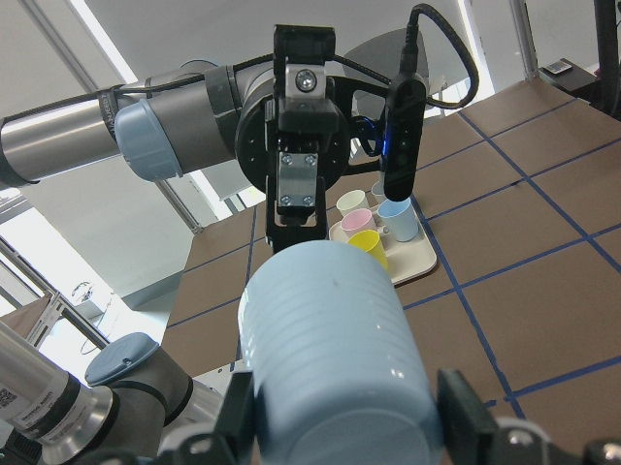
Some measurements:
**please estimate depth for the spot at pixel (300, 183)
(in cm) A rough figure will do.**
About 25 centimeters

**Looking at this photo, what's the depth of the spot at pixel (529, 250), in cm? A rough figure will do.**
About 83 centimeters

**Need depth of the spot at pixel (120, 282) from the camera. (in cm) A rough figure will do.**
About 310 centimeters

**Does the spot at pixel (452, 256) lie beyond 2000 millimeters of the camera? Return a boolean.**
False

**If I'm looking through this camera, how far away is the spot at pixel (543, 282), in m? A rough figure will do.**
About 0.76 meters

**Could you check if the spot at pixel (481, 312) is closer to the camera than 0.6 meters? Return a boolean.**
False

